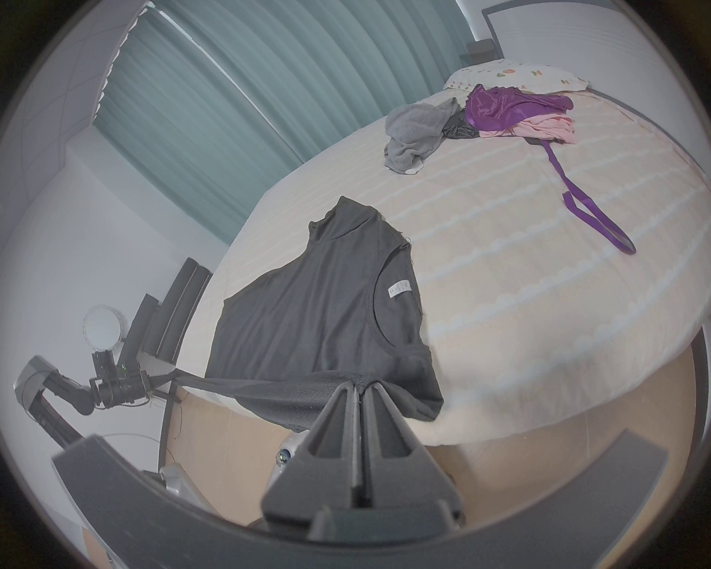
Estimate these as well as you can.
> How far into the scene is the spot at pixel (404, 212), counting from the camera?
roughly 35 cm
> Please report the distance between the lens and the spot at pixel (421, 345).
roughly 20 cm
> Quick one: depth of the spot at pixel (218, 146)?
roughly 132 cm
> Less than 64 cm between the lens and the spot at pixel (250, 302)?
yes
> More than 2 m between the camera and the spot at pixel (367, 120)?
no
